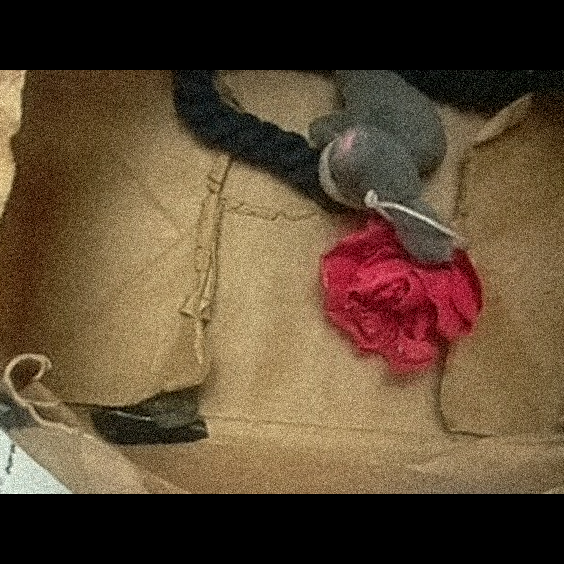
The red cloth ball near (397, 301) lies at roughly 9.2 in from the camera.
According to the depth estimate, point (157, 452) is 9.4 in from the camera.
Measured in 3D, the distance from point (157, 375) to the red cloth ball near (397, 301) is 3.9 in.
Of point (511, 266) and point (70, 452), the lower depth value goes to point (70, 452).
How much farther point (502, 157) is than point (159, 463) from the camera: 1.9 in.
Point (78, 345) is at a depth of 10.0 in.
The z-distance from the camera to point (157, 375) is 9.9 in.
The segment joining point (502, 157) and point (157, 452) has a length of 7.4 in.
